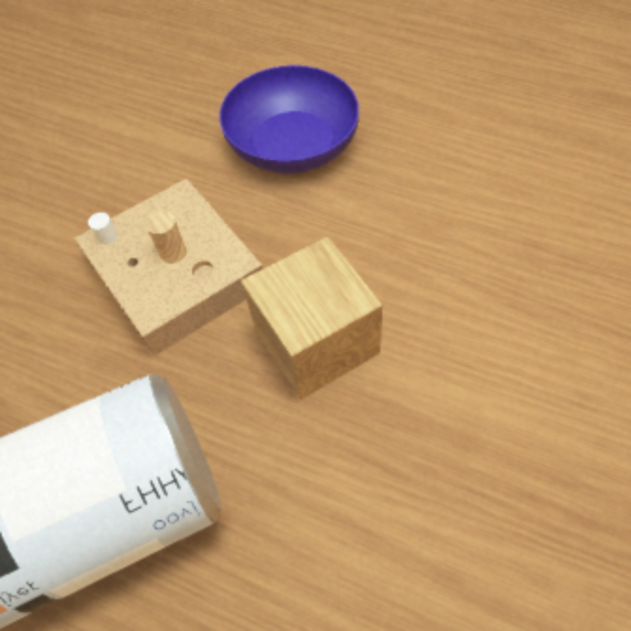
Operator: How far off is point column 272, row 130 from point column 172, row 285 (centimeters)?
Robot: 15.5
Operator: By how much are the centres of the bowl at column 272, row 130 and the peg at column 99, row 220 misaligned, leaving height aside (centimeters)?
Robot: 14.6
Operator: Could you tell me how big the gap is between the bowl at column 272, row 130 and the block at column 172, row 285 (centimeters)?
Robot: 3.8
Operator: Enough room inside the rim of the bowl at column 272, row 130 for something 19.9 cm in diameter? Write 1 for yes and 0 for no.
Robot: 0
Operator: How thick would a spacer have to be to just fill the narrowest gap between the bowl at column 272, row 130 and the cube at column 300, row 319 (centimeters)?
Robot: 8.5
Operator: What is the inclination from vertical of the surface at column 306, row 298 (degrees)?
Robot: 90
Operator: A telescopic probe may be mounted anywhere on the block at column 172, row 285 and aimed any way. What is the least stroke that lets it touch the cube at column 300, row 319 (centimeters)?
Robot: 2.2
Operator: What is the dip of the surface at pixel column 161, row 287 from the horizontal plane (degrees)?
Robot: 0
